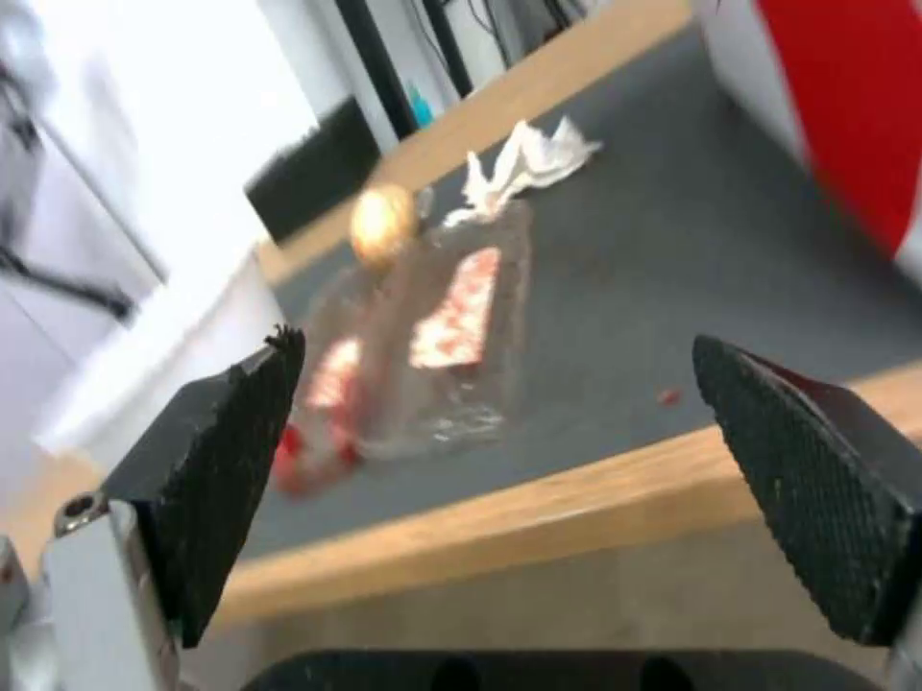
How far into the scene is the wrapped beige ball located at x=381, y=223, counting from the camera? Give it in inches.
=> Roughly 18.7 in
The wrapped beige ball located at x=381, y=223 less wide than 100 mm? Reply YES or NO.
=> YES
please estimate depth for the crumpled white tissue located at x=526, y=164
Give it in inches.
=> Roughly 16.6 in
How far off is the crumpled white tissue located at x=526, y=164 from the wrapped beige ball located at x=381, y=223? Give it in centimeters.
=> Roughly 15.3 cm
